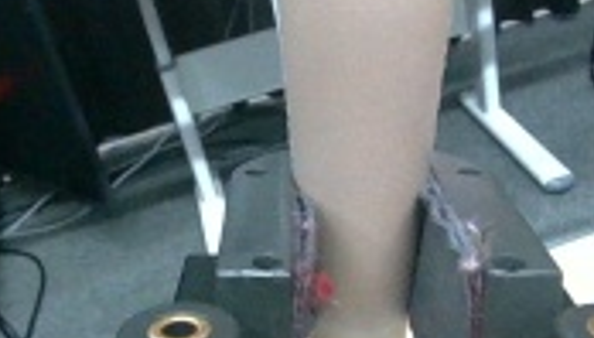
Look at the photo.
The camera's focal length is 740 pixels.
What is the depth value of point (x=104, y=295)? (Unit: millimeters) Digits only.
1567
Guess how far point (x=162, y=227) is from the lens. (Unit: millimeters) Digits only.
1747
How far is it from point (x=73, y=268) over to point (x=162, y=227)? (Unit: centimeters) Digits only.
22.2
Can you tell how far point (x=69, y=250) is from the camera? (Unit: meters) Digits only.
1.740
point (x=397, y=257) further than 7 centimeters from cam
Yes
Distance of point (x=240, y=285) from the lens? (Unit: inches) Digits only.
3.0
